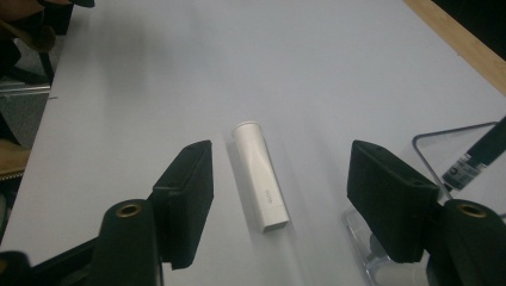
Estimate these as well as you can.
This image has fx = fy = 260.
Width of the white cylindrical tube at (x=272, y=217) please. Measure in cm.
Approximately 2.0cm.

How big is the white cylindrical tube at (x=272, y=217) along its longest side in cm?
Approximately 9.0cm.

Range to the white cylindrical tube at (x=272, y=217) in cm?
Approximately 18.1cm.

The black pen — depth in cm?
Approximately 13.3cm.

